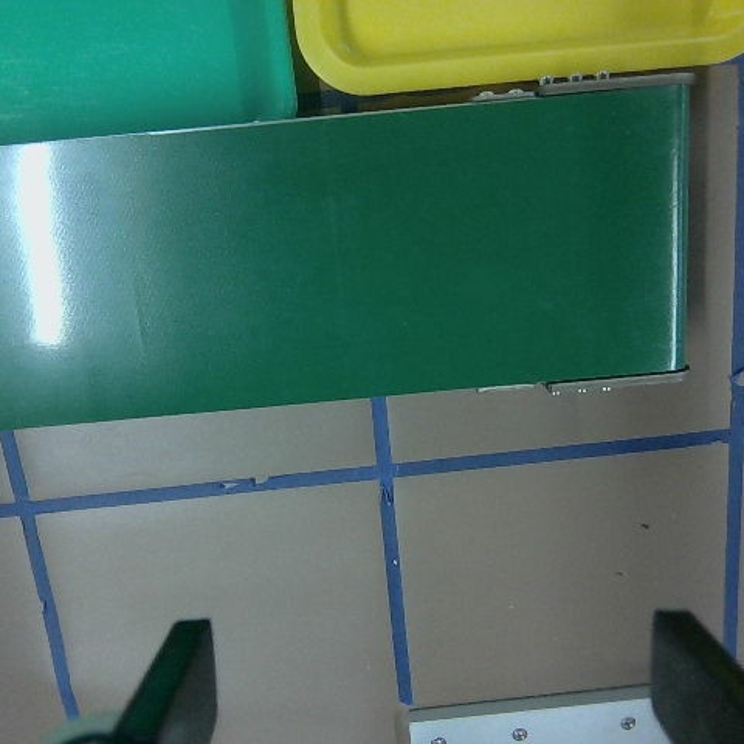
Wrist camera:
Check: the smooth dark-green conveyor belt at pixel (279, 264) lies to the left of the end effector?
Yes.
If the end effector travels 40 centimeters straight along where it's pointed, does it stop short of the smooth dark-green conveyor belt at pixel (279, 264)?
No.
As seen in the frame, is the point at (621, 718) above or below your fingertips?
Below.
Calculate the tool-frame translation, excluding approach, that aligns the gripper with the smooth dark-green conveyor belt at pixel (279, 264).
6.3 centimeters left, then 9.0 centimeters up.
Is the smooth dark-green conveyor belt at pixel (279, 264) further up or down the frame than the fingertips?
Up.
